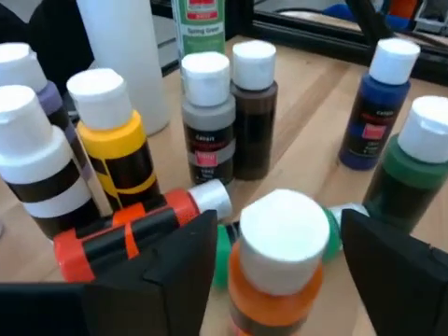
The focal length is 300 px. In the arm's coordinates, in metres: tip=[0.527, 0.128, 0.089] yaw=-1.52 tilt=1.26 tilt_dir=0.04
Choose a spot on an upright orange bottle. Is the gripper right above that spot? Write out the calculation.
Upright orange bottle: at (278, 252)
Where the gripper would land: (277, 221)
Offset right in the picture ~ -0.003 m
Offset up in the picture ~ -0.025 m
Picture right, in the arm's axes = (cos(yaw), sin(yaw)) = (cos(-1.52), sin(-1.52)) = (0.051, -0.999)
Picture up, in the arm's axes = (-sin(yaw), cos(yaw)) = (0.999, 0.051)
Move = offset right * picture right + offset up * picture up = -0.003 * (0.051, -0.999) + (-0.025) * (0.999, 0.051) = (-0.025, 0.002) m
New position = tip + move = (0.527, 0.128) + (-0.025, 0.002) = (0.502, 0.130) m
Length of the move = sqrt((-0.025)**2 + 0.002**2) = 0.025 m
Lined up (within 0.02 m)? 0.025 >= 0.02, so no
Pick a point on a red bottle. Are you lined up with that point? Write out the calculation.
Red bottle: at (121, 238)
Where the gripper would land: (277, 221)
Offset right in the picture ~ -0.077 m
Offset up in the picture ~ 0.028 m (measured parallel to the ground, though from here the point appears below the landing spot)
Picture right, in the arm's axes = (cos(yaw), sin(yaw)) = (cos(-1.52), sin(-1.52)) = (0.051, -0.999)
Picture up, in the arm's axes = (-sin(yaw), cos(yaw)) = (0.999, 0.051)
Move = offset right * picture right + offset up * picture up = -0.077 * (0.051, -0.999) + 0.028 * (0.999, 0.051) = (0.024, 0.078) m
New position = tip + move = (0.527, 0.128) + (0.024, 0.078) = (0.551, 0.206) m
Length of the move = sqrt(0.024**2 + 0.078**2) = 0.082 m
Lined up (within 0.02 m)? 0.082 >= 0.02, so no
